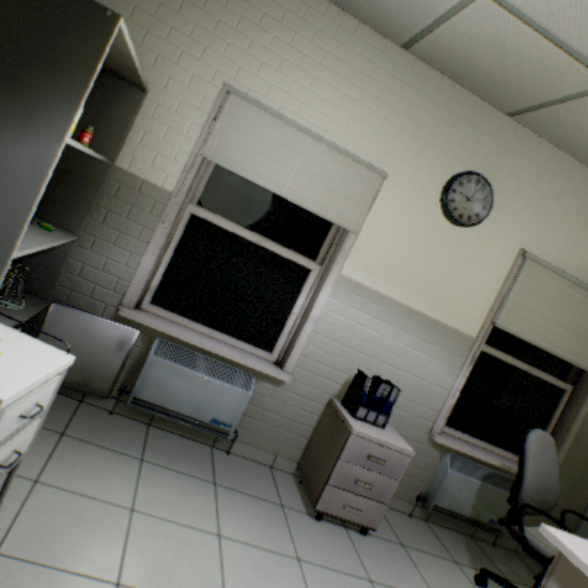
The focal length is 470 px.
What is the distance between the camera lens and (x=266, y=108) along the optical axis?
3.17 metres

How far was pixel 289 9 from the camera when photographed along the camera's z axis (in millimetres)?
3148

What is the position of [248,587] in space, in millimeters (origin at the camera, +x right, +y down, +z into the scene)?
(-225, 1442, 2397)

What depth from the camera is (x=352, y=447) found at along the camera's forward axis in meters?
3.23

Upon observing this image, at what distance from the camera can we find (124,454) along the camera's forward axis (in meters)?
2.97

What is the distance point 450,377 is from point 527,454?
847 mm

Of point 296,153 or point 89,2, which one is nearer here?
point 89,2

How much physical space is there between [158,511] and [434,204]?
2833mm

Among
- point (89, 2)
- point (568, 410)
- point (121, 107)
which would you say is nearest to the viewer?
point (89, 2)

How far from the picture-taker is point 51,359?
1685 mm

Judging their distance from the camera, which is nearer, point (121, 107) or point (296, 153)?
point (121, 107)

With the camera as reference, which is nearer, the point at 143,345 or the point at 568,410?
the point at 143,345

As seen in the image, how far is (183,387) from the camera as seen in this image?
132 inches

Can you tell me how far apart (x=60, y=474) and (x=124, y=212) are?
1.65 metres

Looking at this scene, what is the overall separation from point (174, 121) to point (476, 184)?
2.33 metres

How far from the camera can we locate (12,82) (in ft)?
5.61

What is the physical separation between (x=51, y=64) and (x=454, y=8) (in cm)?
225

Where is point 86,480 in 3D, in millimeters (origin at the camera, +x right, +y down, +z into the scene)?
(-1118, 998, 2574)

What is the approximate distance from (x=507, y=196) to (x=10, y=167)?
3.48 metres

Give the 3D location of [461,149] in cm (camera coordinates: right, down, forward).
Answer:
(132, -114, 361)

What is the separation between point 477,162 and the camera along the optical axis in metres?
3.66

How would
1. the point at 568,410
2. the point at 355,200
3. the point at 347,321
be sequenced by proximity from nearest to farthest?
the point at 355,200 → the point at 347,321 → the point at 568,410

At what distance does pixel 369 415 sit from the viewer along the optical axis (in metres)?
3.48
